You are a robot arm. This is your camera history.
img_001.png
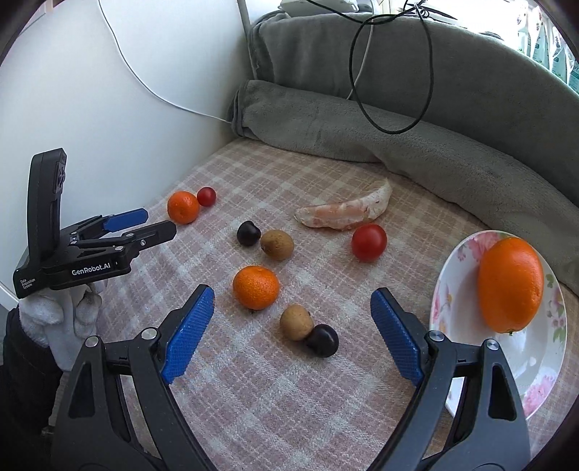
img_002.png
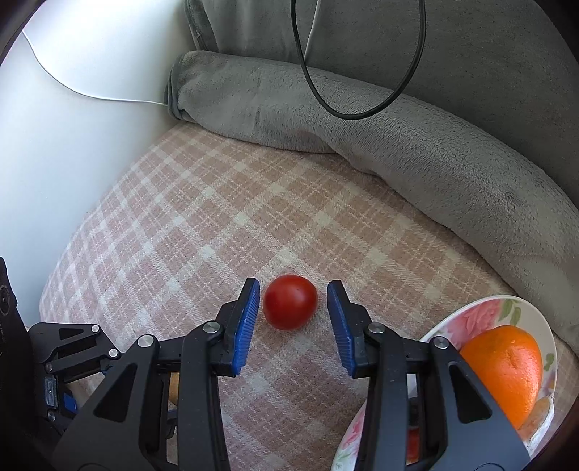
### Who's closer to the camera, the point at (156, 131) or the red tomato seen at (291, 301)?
The red tomato seen at (291, 301).

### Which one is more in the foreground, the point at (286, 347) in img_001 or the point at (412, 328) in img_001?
The point at (412, 328) in img_001.

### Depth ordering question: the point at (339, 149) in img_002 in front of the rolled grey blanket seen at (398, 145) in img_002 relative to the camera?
No.

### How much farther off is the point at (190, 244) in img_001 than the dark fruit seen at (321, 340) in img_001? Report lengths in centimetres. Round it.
9cm.

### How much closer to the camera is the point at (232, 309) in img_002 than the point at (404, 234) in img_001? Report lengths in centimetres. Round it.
11cm.

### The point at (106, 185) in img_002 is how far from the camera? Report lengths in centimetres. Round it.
25cm.

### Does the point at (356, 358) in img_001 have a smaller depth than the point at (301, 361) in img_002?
No.

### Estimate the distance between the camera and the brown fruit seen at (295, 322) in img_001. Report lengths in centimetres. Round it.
14cm.

